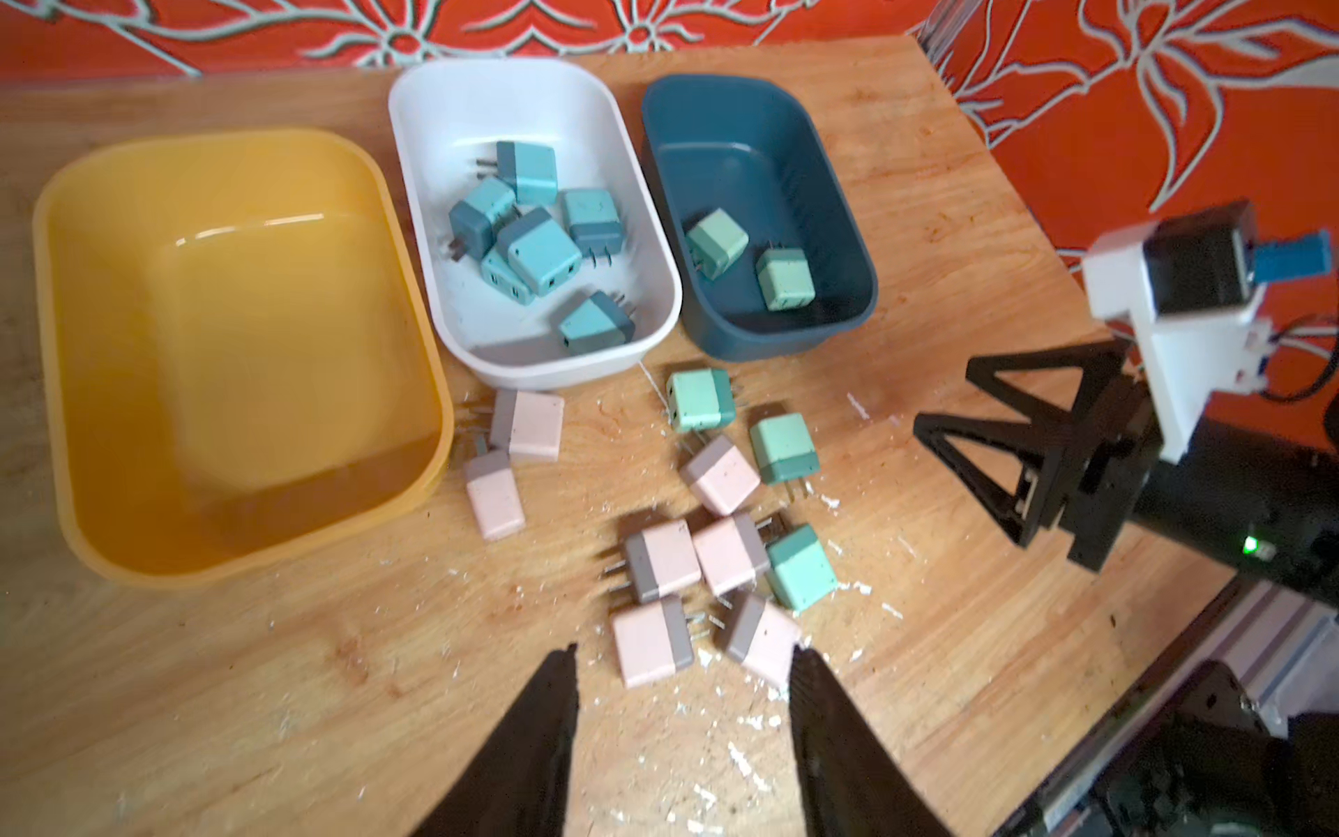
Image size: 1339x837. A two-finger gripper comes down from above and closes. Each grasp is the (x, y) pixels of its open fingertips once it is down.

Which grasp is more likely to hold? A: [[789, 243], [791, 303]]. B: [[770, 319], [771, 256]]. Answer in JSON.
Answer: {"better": "B", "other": "finger_hits_object"}

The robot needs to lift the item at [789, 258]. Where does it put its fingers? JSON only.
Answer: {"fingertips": [[754, 254], [783, 324]]}

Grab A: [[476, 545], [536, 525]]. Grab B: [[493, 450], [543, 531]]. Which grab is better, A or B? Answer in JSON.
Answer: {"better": "A", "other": "blocked"}

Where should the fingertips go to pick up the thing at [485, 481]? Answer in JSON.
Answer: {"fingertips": [[476, 566], [515, 444]]}

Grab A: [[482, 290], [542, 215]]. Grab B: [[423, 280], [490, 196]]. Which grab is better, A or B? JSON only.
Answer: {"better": "A", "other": "blocked"}

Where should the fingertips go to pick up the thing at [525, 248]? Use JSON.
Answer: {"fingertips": [[494, 303], [566, 227]]}

